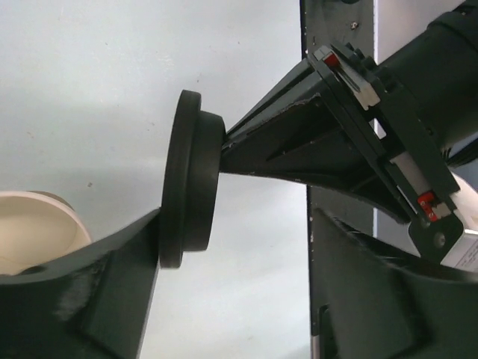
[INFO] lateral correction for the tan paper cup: left
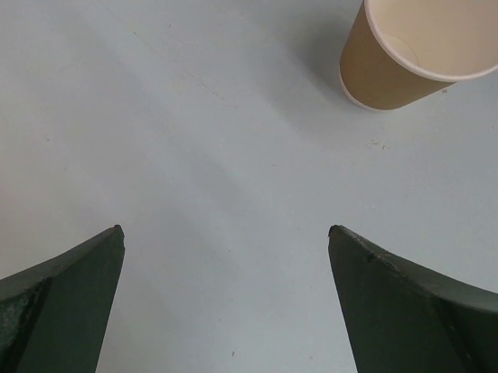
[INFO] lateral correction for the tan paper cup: right
